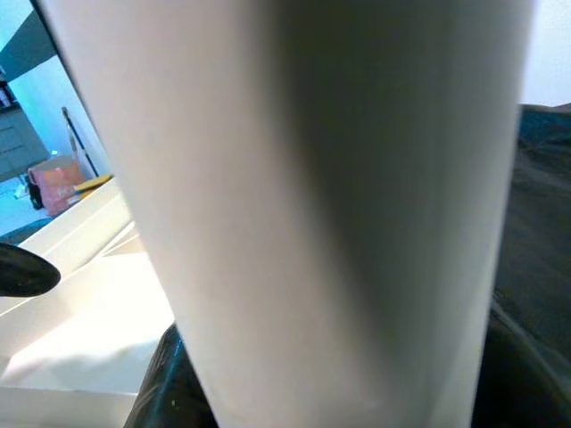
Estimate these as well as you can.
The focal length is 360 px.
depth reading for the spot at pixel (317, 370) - 58 mm
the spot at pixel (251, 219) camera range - 49 mm
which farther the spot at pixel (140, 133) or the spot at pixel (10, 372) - the spot at pixel (10, 372)
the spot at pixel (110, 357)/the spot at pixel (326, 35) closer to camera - the spot at pixel (326, 35)
